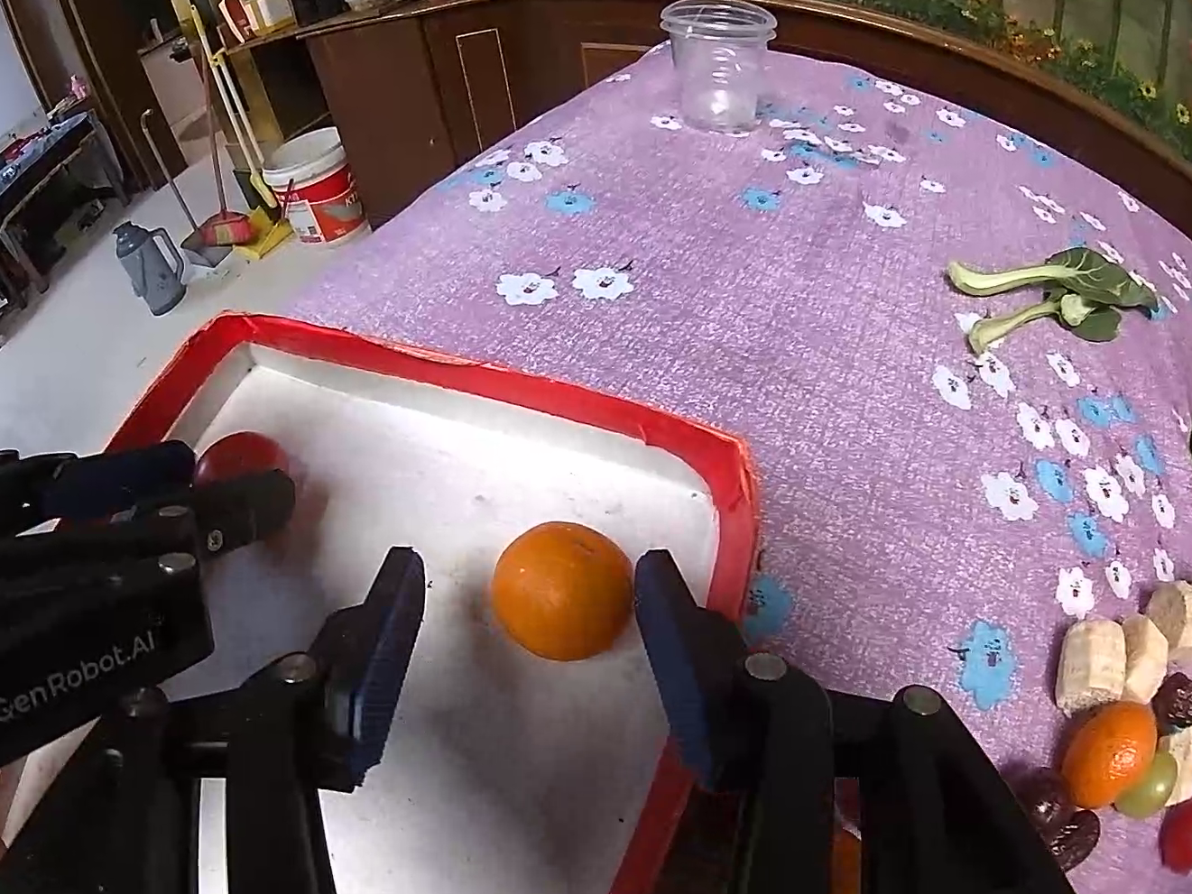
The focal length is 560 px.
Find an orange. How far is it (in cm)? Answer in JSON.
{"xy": [563, 581], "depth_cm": 12.2}
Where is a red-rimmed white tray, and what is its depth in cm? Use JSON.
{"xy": [512, 825], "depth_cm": 11.2}
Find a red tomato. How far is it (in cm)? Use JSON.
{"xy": [247, 451], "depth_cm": 15.9}
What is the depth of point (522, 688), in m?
0.13
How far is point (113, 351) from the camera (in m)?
1.65
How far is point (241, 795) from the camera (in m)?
0.05
